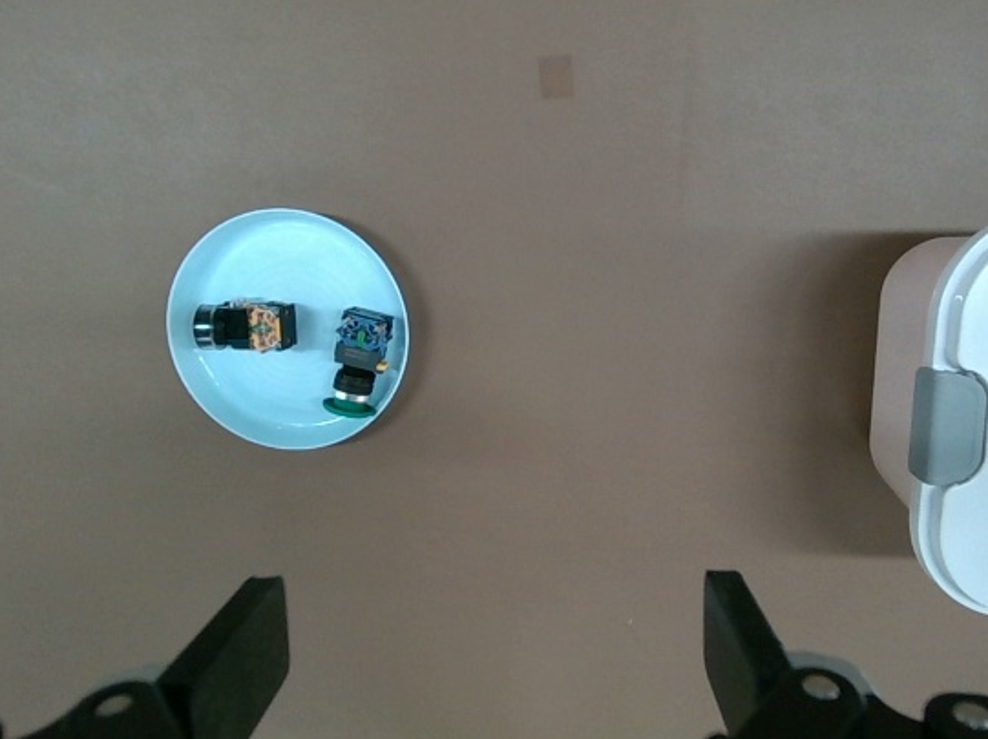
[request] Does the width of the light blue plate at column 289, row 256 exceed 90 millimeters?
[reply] yes
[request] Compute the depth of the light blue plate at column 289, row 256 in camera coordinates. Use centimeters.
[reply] 53.4 centimeters
